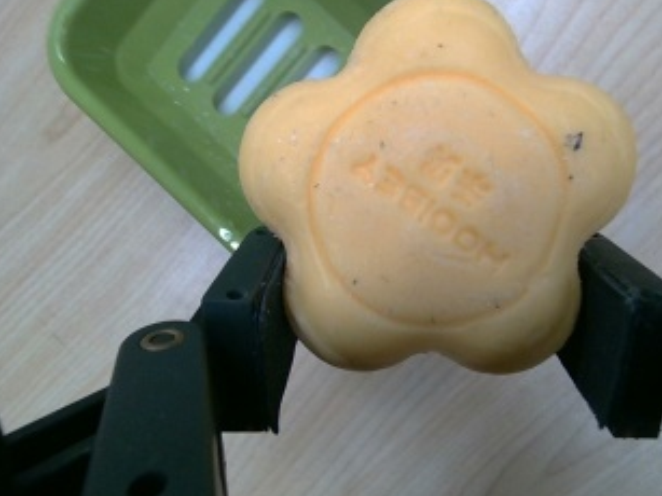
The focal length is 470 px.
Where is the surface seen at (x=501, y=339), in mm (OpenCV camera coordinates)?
(24, 13, 63)

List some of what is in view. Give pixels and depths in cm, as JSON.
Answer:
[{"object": "dish", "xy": [147, 91], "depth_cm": 16.0}, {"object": "orange flower-shaped soap", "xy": [434, 184], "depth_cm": 5.7}]

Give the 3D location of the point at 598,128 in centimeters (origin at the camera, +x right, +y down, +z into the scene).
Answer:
(3.5, -1.6, 5.8)

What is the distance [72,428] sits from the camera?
6.7cm

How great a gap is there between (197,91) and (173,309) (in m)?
0.083

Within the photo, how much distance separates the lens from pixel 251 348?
0.068 m

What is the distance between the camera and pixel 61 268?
0.197 m

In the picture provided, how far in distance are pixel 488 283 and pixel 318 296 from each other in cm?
2.3

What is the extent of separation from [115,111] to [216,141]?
0.101 ft

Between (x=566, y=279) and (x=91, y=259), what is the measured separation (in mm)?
182

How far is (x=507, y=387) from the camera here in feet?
0.543

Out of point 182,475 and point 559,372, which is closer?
point 182,475

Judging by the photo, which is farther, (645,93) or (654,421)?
(645,93)

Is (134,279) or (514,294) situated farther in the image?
(134,279)

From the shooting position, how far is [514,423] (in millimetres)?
166

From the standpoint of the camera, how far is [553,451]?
6.48 inches

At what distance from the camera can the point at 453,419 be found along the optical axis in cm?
17.1

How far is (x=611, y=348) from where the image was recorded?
2.61 inches
